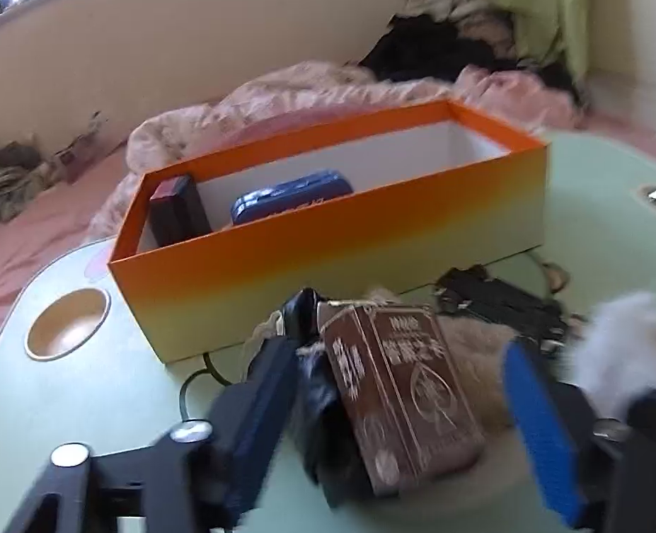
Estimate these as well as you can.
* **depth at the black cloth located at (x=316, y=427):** 132 millimetres.
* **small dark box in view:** Y.
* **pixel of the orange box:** (x=330, y=243)
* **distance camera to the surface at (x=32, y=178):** 1104 millimetres.
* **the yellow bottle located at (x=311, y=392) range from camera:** No yellow bottle in view.
